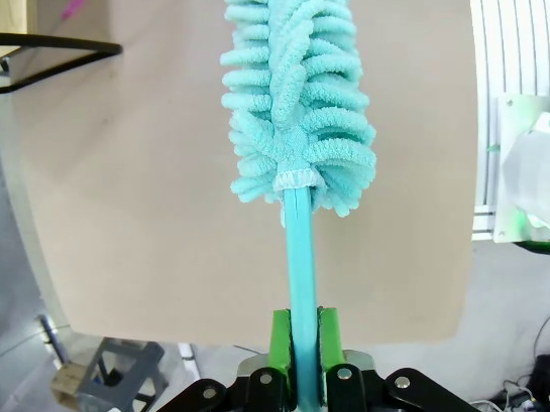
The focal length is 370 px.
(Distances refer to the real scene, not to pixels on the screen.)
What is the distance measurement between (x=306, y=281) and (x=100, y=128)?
0.385 m

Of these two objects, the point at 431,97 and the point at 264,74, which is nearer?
the point at 264,74

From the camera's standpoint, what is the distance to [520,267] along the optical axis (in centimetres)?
127.1

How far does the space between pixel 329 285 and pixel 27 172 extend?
450 millimetres

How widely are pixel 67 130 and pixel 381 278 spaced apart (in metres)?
0.442

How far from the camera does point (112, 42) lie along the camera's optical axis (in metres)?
0.377

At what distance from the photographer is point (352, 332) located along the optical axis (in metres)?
0.455

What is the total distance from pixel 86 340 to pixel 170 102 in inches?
73.08

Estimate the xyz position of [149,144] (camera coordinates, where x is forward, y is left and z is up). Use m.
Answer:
(0.410, 0.147, 0.073)

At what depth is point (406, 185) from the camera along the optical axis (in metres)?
0.389

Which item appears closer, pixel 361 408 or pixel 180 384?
pixel 361 408

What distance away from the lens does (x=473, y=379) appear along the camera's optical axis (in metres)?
1.467

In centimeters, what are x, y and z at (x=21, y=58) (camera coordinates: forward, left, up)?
(39.6, 35.3, 21.1)

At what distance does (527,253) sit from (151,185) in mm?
1460

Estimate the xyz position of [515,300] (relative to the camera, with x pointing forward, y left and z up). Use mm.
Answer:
(1320, -1048, -401)

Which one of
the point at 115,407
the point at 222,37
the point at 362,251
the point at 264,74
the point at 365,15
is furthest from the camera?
the point at 115,407

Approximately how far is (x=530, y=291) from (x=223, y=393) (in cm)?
167.8

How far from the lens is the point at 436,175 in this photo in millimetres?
381

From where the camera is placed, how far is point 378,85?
0.360 metres

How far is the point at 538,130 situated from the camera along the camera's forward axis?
439 mm

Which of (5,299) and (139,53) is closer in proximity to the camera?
(139,53)

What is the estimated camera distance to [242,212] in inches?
16.58

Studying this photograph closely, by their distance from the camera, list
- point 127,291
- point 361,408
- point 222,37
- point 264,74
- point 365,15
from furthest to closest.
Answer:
point 127,291, point 222,37, point 365,15, point 264,74, point 361,408
